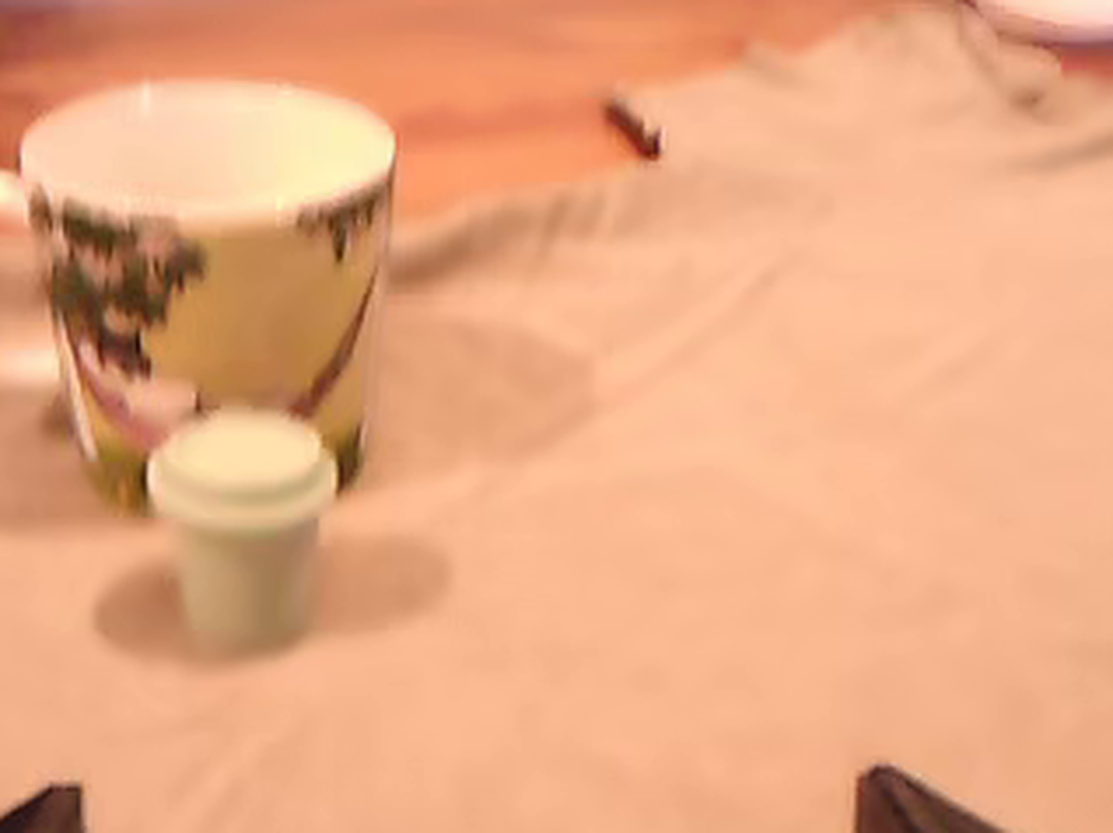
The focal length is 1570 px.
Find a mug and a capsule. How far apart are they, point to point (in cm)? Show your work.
Mug: at (208, 271), depth: about 32.0 cm
Capsule: at (243, 526), depth: about 29.5 cm
Offset across the image: about 5.2 cm
Depth offset = 32.0 - 29.5 = 2.5 cm
Straight-line distance = sqrt(offset across the image^2 + depth offset^2) = sqrt(5.2^2 + 2.5^2) = 5.8 cm
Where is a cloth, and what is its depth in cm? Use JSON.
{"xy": [950, 568], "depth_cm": 34.9}
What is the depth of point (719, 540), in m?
0.36
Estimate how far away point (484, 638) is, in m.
0.32
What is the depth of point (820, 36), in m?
0.71
